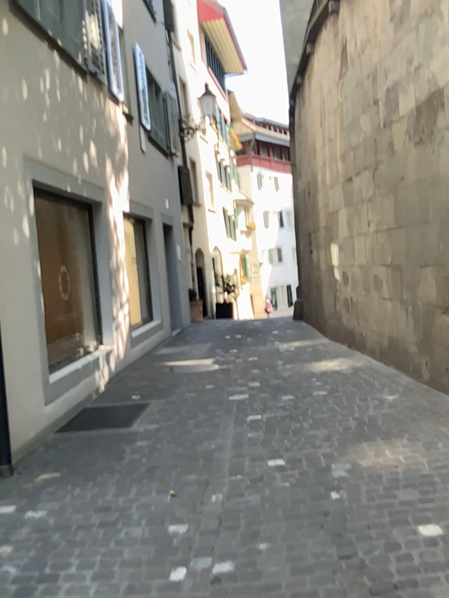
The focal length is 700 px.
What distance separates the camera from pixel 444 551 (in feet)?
9.44

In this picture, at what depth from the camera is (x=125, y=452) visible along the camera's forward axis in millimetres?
4859

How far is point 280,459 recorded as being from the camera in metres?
4.40

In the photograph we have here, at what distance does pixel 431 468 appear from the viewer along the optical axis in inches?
152

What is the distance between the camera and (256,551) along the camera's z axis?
3.10m

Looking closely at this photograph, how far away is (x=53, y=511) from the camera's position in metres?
3.82

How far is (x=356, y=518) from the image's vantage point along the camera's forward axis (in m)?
3.32

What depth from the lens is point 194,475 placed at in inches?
167

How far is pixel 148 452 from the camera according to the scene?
4813 millimetres
